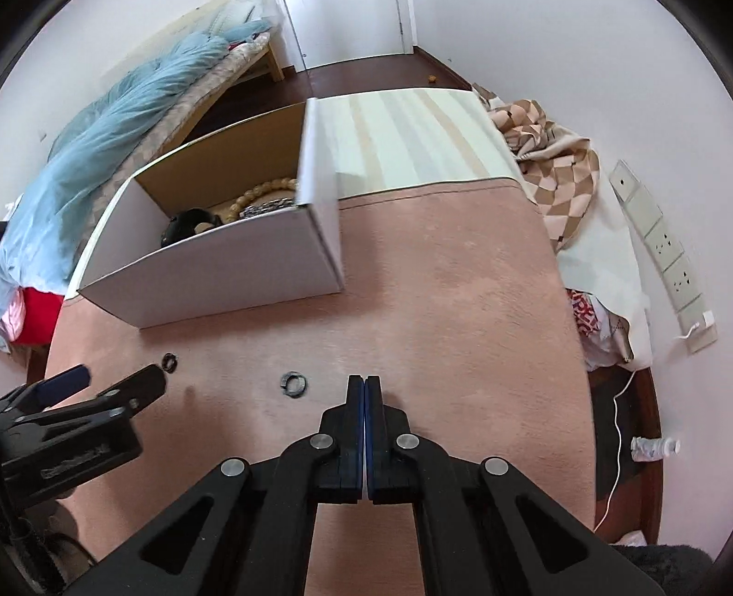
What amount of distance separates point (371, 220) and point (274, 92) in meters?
1.989

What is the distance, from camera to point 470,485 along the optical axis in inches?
2.36

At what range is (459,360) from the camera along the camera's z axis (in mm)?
138

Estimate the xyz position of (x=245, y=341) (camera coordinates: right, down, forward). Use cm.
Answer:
(-7.3, 2.6, 16.0)

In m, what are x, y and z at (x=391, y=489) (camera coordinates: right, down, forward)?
(0.007, 0.050, 0.062)

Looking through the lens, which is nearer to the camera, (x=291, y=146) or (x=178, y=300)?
(x=178, y=300)

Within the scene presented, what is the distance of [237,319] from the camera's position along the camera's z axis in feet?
0.551

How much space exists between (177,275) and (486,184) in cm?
21.7

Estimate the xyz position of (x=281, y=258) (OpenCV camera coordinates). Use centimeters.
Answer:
(-4.0, -1.9, 13.1)

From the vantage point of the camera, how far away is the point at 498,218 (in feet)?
0.581

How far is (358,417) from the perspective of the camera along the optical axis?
90mm

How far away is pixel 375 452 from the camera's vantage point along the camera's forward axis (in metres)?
0.074

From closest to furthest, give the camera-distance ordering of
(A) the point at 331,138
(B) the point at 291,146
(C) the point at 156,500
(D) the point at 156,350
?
1. (C) the point at 156,500
2. (D) the point at 156,350
3. (B) the point at 291,146
4. (A) the point at 331,138

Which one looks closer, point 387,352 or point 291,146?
point 387,352

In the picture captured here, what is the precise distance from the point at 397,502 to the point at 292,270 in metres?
0.114

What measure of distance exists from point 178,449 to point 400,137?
12.01 inches

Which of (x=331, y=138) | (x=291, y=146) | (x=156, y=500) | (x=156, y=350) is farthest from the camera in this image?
(x=331, y=138)

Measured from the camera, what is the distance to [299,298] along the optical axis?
0.167 meters

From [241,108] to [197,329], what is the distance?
195.7 centimetres

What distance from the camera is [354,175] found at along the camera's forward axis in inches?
8.50

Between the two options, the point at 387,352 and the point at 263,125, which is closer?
the point at 387,352

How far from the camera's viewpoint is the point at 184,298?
5.81 inches

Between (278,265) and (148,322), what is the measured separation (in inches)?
5.12
